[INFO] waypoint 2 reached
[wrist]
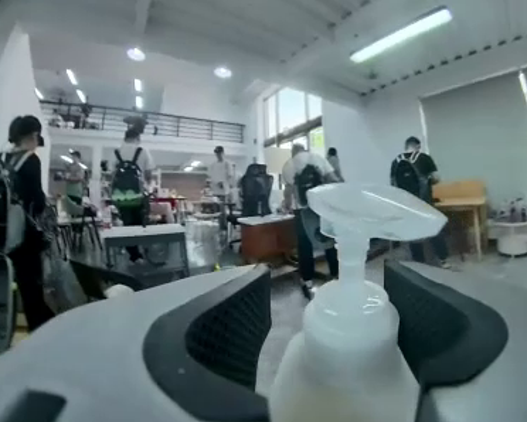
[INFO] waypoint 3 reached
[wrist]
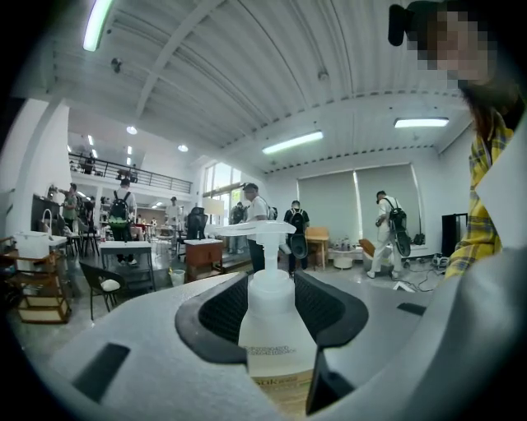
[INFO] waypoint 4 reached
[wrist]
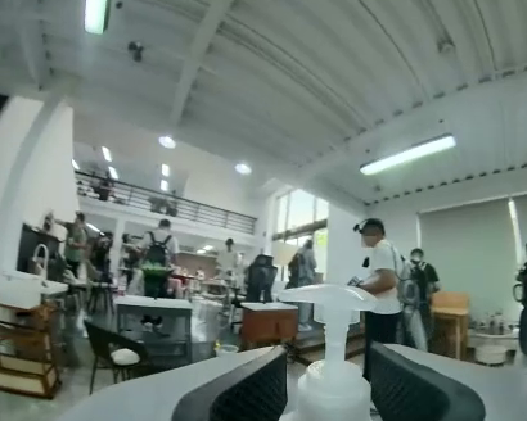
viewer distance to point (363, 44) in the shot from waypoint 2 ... 199 centimetres.
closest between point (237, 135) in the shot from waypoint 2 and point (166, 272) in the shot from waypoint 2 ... Point (166, 272) in the shot from waypoint 2.
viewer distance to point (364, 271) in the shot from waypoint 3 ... 211 centimetres.
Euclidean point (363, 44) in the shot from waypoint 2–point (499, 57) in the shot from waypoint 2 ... 217 centimetres.
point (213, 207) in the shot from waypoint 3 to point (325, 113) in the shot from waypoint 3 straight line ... 476 centimetres.
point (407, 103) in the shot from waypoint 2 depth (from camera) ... 287 centimetres.
